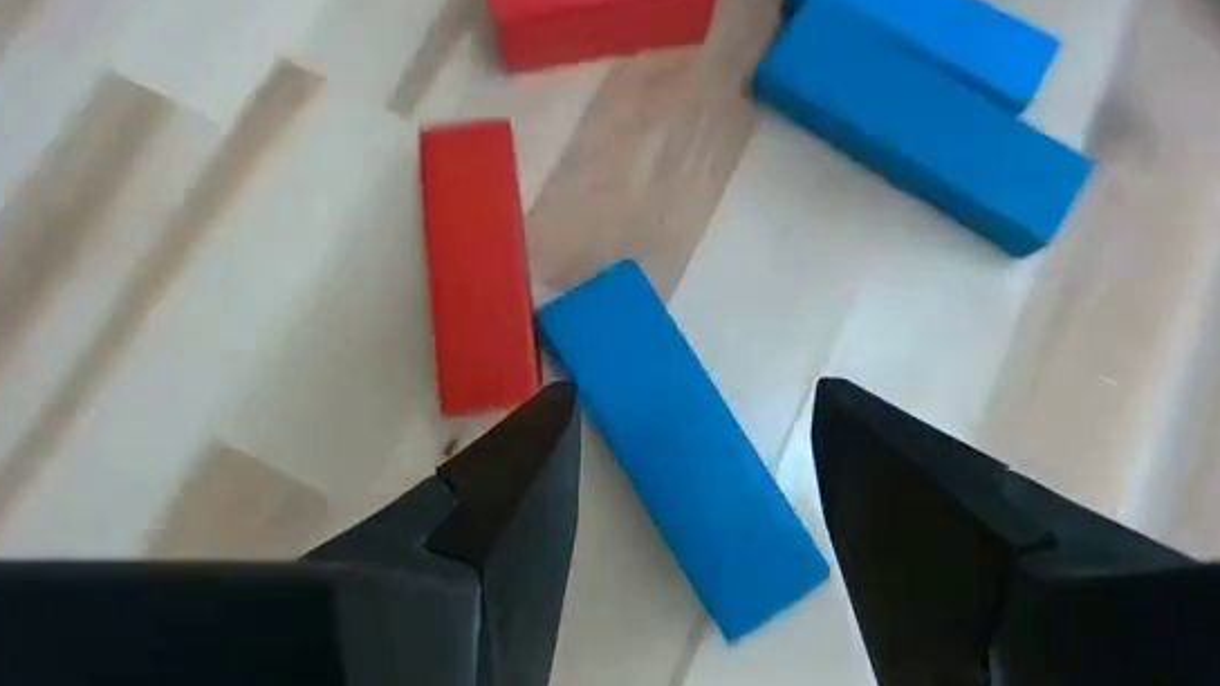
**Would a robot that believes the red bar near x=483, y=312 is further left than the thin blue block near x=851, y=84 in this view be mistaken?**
No

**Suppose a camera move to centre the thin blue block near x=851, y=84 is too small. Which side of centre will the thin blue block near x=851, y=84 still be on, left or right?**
Right

